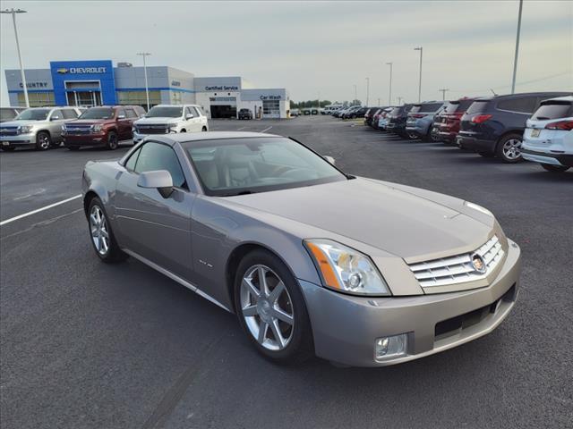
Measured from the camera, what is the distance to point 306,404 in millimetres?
2691

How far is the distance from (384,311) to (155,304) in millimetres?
2367

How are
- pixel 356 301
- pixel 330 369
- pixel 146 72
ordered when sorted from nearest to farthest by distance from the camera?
pixel 356 301
pixel 330 369
pixel 146 72

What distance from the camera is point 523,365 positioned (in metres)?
3.00

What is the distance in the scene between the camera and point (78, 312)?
407cm

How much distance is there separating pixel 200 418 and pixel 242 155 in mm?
2386

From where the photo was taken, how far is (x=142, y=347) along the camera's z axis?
3418mm

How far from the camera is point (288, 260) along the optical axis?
282cm

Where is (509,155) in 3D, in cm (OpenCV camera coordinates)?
(625, -167, 1331)

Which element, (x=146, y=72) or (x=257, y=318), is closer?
(x=257, y=318)

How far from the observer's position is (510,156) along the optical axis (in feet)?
43.7

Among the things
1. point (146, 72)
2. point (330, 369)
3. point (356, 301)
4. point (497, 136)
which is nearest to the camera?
point (356, 301)

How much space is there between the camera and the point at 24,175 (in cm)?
1333

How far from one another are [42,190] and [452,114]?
13088 mm

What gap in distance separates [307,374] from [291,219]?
992mm

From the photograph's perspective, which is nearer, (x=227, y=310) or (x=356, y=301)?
(x=356, y=301)

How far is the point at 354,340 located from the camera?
8.42ft

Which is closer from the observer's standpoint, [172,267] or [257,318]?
[257,318]

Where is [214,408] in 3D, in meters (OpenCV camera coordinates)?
(-0.41, 1.10, 2.68)

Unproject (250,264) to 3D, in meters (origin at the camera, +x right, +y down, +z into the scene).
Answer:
(-0.24, 0.33, 3.12)

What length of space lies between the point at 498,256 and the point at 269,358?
64.7 inches

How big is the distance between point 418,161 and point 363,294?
12768 millimetres

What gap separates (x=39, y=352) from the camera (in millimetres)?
3406
